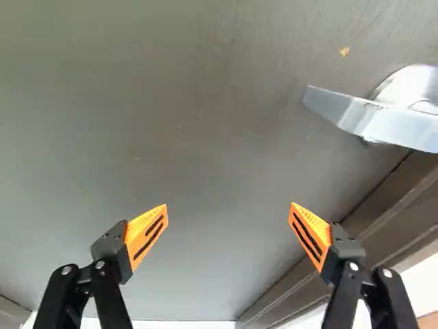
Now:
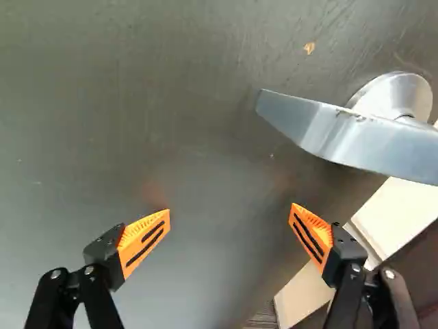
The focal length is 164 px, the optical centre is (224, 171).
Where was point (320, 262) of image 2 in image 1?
on the gripper
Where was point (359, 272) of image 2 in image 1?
on the gripper
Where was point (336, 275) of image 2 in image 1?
on the gripper
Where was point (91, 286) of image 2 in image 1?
on the gripper
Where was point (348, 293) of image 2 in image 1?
on the gripper
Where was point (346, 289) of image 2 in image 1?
on the gripper
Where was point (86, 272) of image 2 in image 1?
on the gripper
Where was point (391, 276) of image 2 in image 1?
on the gripper
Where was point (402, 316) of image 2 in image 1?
on the gripper
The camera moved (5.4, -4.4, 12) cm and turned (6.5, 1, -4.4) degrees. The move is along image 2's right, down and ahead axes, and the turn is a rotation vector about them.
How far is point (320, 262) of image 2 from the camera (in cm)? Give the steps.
Same point in image 1: it moves with the camera, so can't triangulate
Estimated depth: about 12.6 cm
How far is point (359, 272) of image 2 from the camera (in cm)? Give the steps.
Same point in image 1: it moves with the camera, so can't triangulate
Estimated depth: about 9.9 cm
